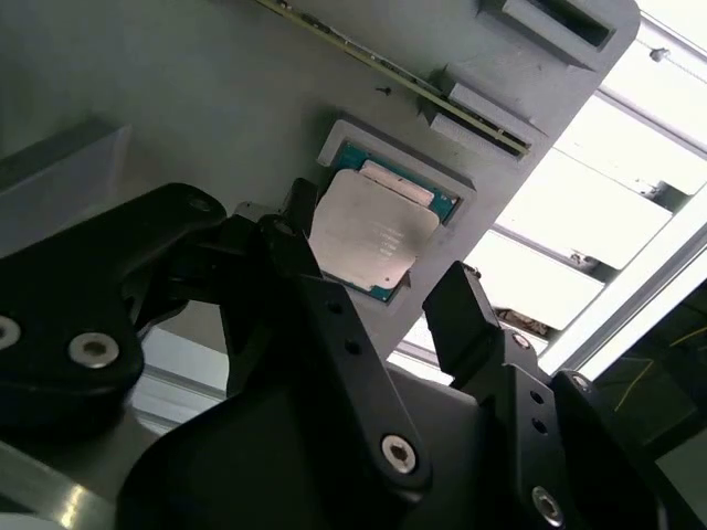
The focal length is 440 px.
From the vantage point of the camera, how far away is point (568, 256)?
19.4 cm

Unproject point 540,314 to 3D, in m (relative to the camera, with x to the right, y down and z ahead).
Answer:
(0.090, 0.025, 0.208)

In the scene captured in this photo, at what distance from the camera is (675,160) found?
17.0cm

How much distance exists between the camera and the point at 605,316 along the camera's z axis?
0.681 ft

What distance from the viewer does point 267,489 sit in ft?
0.194

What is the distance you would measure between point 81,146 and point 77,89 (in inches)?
1.16

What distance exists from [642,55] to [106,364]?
18.5 cm

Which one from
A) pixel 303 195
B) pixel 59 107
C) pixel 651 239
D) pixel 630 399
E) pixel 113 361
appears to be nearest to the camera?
pixel 113 361

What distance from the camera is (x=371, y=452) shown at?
6.1 cm

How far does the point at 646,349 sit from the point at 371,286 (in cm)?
135.4

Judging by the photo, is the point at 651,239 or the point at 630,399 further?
the point at 630,399

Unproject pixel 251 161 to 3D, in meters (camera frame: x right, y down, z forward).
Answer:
(-0.039, -0.038, 0.168)

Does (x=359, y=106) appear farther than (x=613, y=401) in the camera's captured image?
No

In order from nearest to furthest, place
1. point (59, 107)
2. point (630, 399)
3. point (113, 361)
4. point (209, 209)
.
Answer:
point (113, 361) < point (209, 209) < point (59, 107) < point (630, 399)

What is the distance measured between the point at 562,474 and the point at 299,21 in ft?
0.421

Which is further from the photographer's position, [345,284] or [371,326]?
[371,326]

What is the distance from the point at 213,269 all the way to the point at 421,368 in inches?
6.11

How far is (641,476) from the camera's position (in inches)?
3.34

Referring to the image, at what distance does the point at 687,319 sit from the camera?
1164 millimetres

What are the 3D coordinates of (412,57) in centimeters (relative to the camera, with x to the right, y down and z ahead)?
(2.0, -6.9, 14.6)

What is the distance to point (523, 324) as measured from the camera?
217 millimetres

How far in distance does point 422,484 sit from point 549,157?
14.6 cm

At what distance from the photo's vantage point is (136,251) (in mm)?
82
